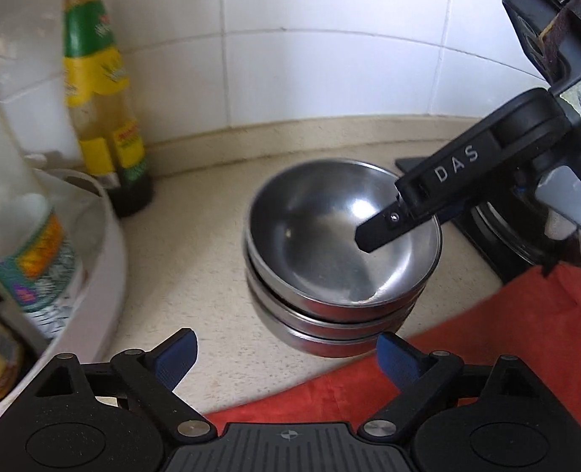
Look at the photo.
Locate the top bowl with one point. (340, 234)
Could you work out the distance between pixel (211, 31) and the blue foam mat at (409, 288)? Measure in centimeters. I can't answer that: there isn't a blue foam mat in the photo.
